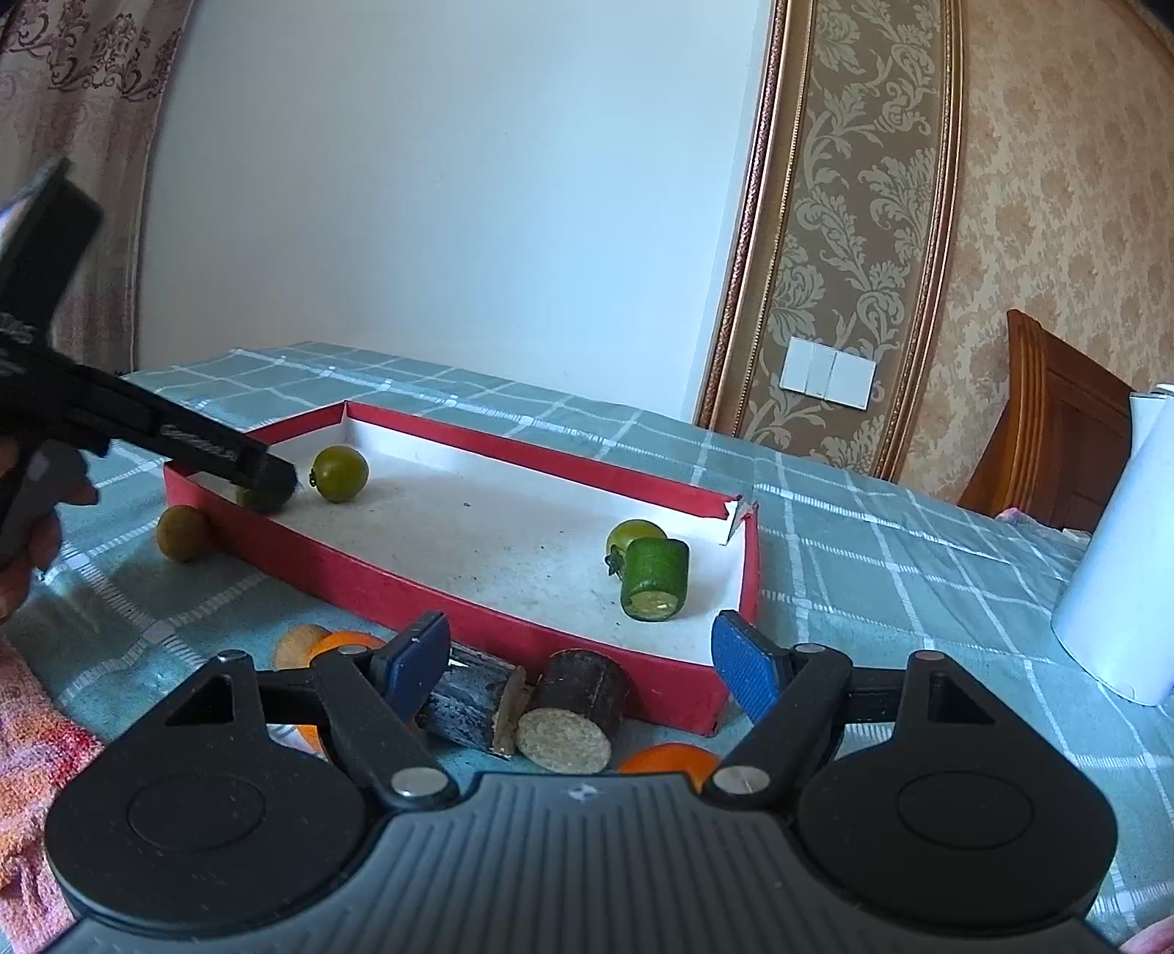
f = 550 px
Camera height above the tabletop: 15 centimeters
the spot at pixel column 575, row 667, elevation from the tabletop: 3 centimeters
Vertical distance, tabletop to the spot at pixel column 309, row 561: 2 centimeters
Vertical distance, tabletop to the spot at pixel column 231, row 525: 2 centimeters
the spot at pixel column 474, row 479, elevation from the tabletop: 0 centimeters
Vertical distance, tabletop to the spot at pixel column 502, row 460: 2 centimeters
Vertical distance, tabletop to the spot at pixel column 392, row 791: 10 centimeters
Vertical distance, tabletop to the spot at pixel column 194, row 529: 2 centimeters
